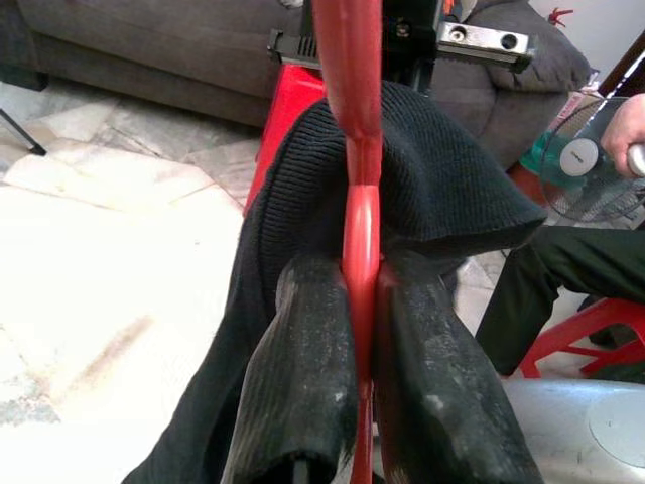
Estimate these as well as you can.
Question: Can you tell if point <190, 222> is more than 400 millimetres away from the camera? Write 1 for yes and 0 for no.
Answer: 1

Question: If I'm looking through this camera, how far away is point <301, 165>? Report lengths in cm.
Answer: 10 centimetres.

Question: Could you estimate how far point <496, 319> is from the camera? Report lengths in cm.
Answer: 86 centimetres.

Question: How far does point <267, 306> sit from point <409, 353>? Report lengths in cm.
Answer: 6 centimetres.

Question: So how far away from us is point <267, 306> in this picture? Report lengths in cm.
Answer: 12 centimetres.

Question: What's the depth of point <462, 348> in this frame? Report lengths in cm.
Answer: 6 centimetres.

